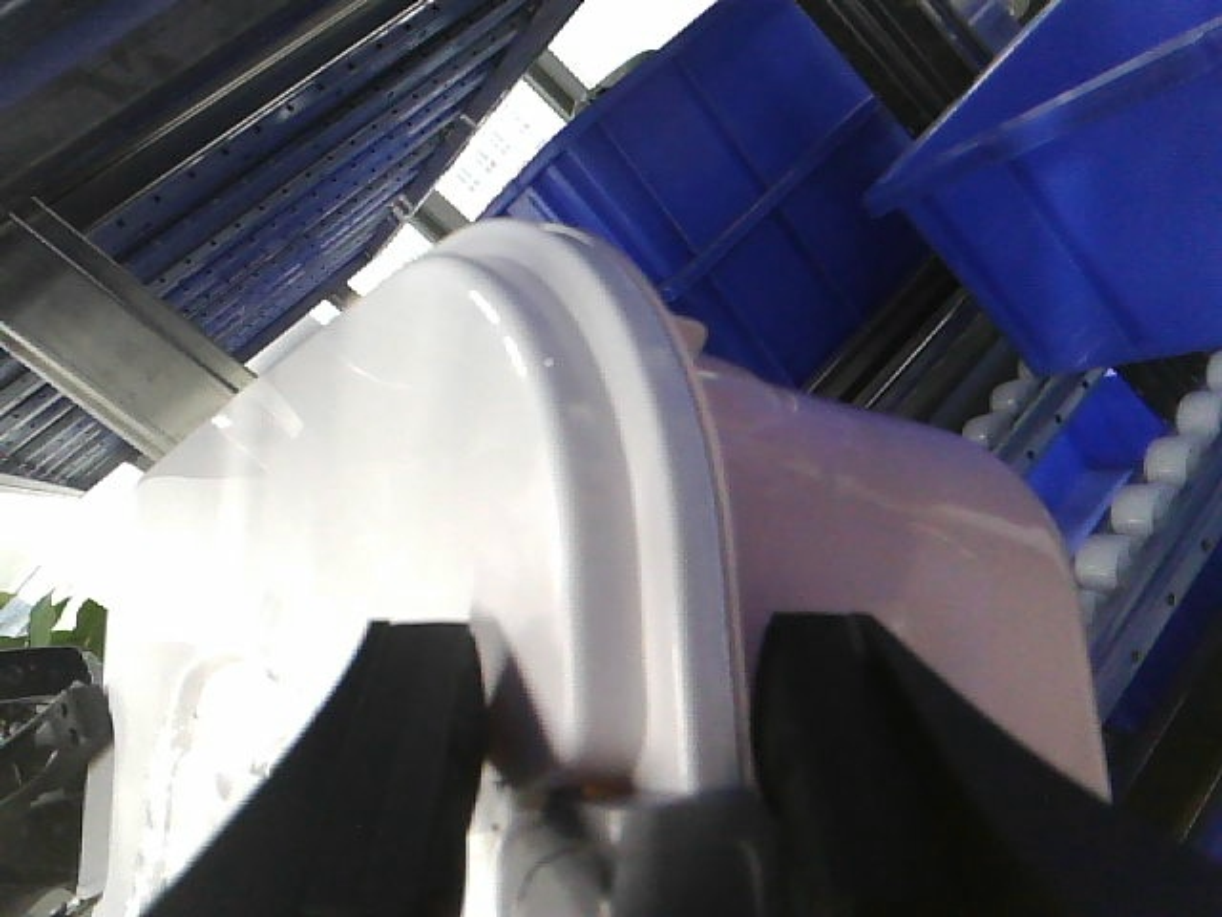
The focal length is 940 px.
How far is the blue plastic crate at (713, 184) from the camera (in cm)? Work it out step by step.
True size ~ 30.1 cm
Endpoints: (616, 87), (857, 327)
Size in the image = sqrt((857 - 616)**2 + (327 - 87)**2) = 340 px
Distance from the camera = focal length * true size / size in the image = 940 * 30.1 / 340 = 83.2 cm
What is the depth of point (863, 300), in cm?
86.0
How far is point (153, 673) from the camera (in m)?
0.222
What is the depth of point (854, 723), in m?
0.090
